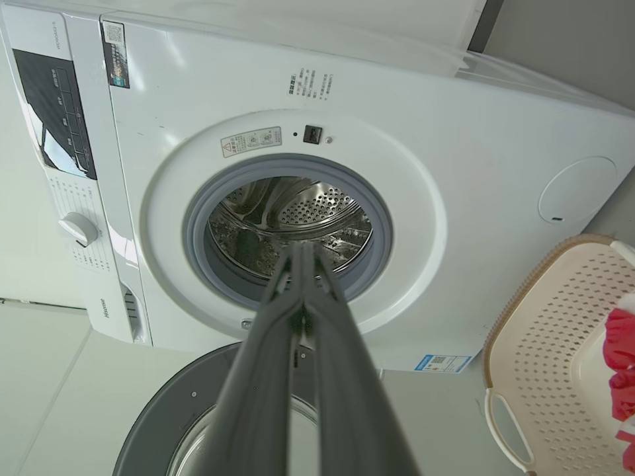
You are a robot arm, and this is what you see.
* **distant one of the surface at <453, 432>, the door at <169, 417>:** the surface at <453, 432>
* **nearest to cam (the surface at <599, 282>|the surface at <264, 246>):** the surface at <599, 282>
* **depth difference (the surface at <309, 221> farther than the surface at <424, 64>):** 22.1 inches
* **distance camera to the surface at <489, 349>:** 21.5 inches
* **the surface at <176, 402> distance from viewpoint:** 21.7 inches
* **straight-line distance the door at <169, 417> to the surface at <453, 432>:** 27.8 inches
